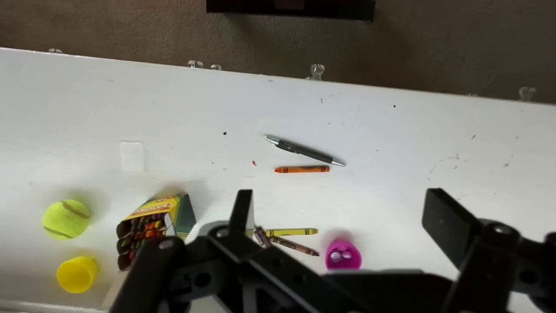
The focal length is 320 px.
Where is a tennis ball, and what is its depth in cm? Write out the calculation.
Location: (66, 219)
Opposite edges: (66, 199), (66, 239)
Size in pixels = 239 - 199 = 40 px
Real size: about 6.3 cm
Distance = focal length * real size / size in pixels = 320 * 6.3 / 40 = 50.4 cm
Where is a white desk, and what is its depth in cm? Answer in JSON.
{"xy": [390, 143], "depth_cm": 52.3}
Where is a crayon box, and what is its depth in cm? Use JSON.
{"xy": [184, 215], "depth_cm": 51.1}
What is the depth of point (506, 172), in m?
0.531
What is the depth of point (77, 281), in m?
0.549
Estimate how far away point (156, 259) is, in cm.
9.9
